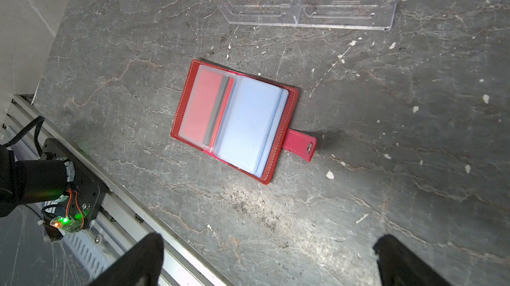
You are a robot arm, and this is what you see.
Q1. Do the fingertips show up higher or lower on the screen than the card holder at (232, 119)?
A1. lower

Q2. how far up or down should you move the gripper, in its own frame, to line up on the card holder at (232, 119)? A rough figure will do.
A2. 3 cm down

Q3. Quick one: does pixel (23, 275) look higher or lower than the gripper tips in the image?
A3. lower

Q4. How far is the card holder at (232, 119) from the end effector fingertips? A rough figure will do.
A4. 18 cm

